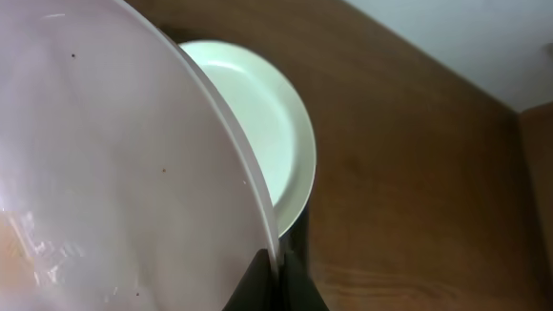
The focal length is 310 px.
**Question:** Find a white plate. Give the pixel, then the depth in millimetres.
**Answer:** (98,174), 125 millimetres

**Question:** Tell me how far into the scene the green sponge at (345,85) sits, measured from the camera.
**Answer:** not in the image

